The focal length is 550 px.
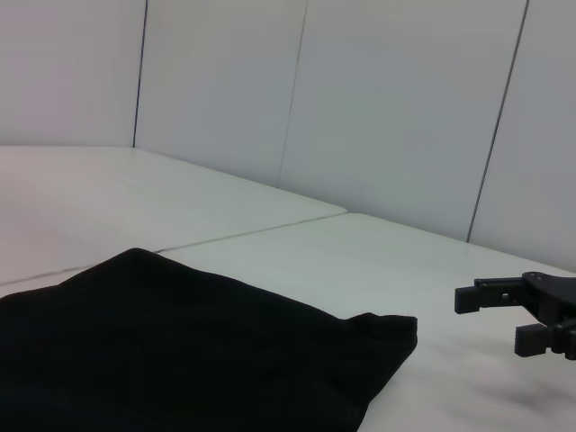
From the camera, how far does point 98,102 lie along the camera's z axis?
3.580ft

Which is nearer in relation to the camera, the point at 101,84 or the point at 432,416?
the point at 432,416

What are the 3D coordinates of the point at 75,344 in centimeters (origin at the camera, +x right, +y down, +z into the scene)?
(-13.4, 8.2, 36.0)

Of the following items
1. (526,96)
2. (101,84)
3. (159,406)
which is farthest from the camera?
(101,84)

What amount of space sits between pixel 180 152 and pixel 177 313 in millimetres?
748

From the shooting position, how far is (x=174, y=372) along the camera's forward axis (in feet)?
1.130

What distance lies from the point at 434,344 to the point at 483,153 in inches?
18.31

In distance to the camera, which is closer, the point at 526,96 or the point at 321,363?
the point at 321,363

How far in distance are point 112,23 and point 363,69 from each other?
50.2 centimetres

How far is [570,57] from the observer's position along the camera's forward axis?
2.492 ft

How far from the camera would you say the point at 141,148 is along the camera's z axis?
1165mm

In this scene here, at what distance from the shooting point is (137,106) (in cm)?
115.0

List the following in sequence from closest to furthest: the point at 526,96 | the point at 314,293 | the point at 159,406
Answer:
the point at 159,406
the point at 314,293
the point at 526,96

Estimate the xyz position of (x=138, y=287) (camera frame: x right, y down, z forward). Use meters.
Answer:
(-0.120, 0.058, 0.460)

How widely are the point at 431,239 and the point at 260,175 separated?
1.183ft

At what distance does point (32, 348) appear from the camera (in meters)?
0.348

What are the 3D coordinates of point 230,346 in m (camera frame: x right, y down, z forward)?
(-0.036, 0.089, 0.383)

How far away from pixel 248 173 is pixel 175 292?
0.608 metres

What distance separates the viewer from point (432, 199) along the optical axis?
2.900ft

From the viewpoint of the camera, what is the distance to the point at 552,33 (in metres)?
0.766

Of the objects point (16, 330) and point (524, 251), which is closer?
point (16, 330)

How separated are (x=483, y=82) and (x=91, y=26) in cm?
71.1

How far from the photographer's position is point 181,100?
110.4cm
